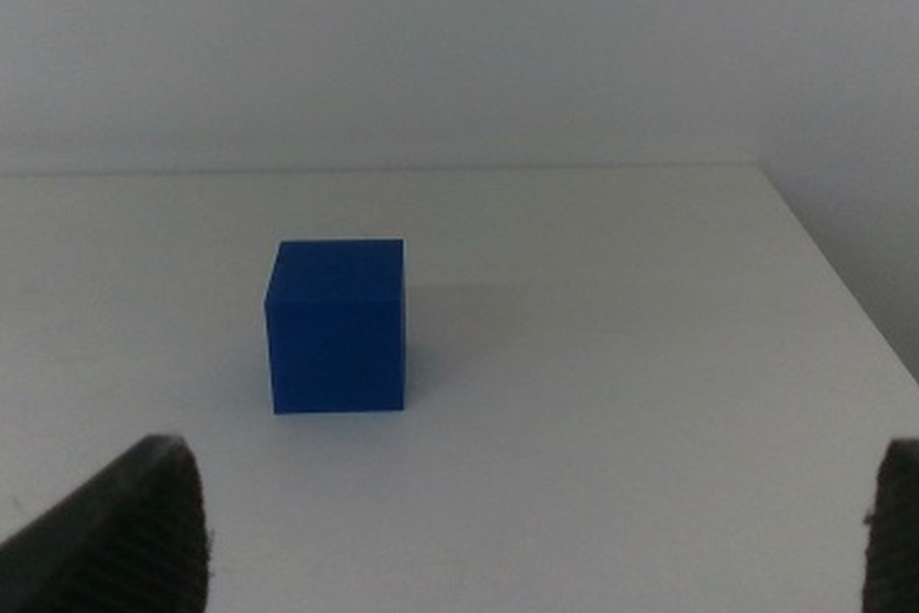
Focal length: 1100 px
For the fingertips to be even with the blue cube, the arm must advance 0.273 metres.
For the fingers to line up with the blue cube, the hand should shift 0.062 metres left.
